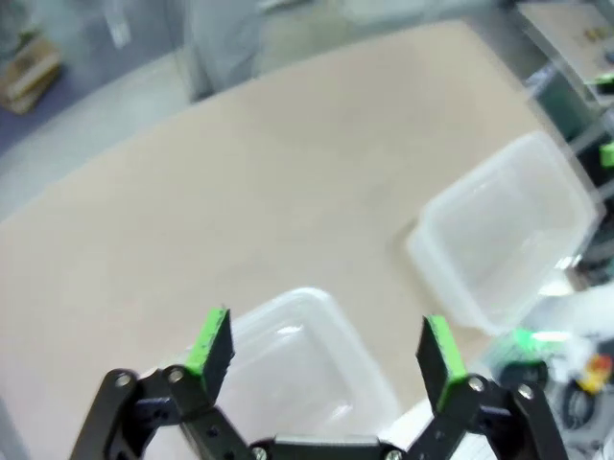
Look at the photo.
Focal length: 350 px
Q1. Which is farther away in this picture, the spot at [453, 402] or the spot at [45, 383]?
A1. the spot at [45, 383]

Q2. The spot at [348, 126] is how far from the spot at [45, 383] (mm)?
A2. 646 mm

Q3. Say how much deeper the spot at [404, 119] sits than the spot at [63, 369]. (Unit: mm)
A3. 196 mm

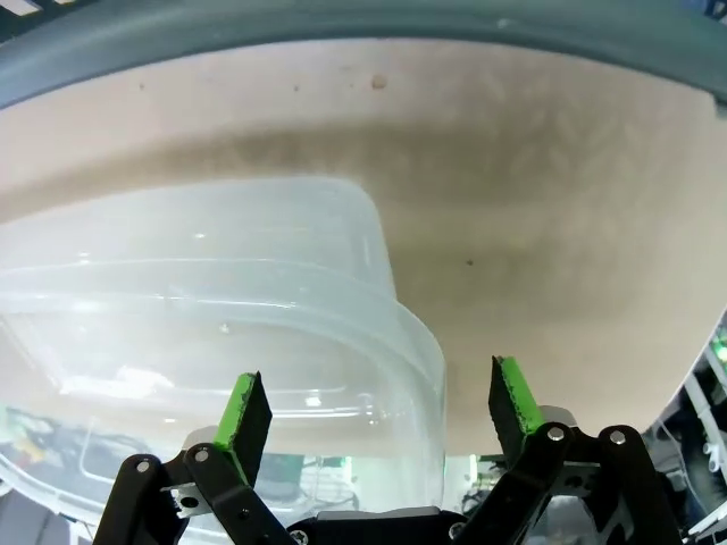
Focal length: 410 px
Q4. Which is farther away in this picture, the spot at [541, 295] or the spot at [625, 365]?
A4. the spot at [625, 365]

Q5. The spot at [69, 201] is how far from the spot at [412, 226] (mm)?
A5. 174 mm

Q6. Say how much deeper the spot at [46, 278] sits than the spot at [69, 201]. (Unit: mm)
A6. 28 mm

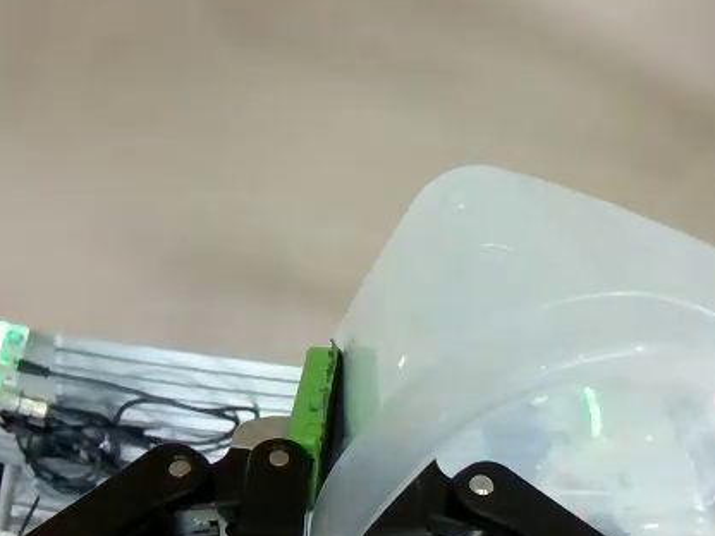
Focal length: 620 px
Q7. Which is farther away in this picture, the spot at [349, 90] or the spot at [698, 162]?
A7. the spot at [698, 162]

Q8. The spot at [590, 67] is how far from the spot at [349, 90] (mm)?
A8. 134 mm

